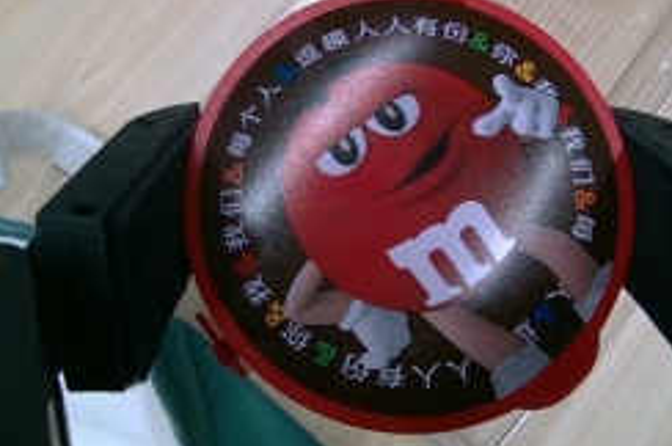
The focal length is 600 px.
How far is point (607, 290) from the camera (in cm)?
8.7
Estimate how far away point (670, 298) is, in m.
0.085
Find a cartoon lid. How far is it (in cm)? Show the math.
Position in the image: (411, 183)
Opposite edges: (185, 209), (632, 209)
Span in the image = 632 - 185 = 447 px
Physical span ~ 6.6 cm
Distance from the camera = focal length * physical span / span in the image = 600 * 6.6 / 447 = 8.9 cm
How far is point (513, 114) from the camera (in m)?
0.089
